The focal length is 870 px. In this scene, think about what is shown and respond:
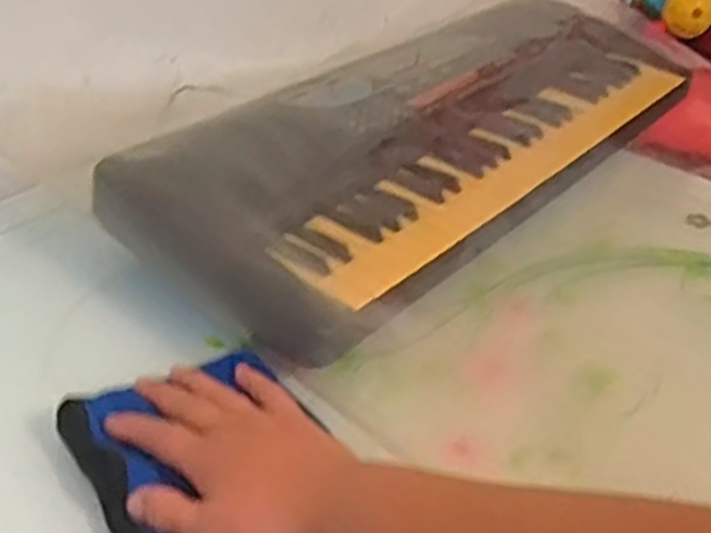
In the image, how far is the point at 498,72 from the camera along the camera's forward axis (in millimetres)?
951

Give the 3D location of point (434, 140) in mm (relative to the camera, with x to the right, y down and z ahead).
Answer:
(74, -118, 811)

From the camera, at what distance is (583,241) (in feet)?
2.607

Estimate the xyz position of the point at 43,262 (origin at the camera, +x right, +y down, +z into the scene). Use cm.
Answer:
(-25.4, -0.4, 70.8)

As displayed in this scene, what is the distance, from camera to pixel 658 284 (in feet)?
2.474

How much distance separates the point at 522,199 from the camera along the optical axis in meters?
0.798

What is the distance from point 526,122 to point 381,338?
0.366m

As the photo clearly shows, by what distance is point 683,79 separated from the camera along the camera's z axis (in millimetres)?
1044

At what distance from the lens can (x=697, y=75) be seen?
3.517 ft

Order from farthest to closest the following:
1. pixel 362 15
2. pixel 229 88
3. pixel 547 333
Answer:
pixel 362 15 > pixel 229 88 > pixel 547 333

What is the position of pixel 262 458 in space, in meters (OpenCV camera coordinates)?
(-0.053, 0.110, 0.498)

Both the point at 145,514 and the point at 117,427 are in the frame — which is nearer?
the point at 145,514

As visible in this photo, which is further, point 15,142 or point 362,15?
point 362,15

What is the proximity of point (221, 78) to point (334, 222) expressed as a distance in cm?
35.1

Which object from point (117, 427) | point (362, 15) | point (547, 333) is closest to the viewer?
point (117, 427)

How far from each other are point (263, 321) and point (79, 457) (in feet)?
0.497

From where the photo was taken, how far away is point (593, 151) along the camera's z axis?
2.950ft

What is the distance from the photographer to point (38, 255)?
0.712m

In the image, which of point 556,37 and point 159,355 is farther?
point 556,37

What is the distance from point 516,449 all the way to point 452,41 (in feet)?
1.777

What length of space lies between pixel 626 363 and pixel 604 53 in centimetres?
51.9

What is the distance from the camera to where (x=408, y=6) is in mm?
1205

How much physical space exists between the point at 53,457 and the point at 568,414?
0.349 metres
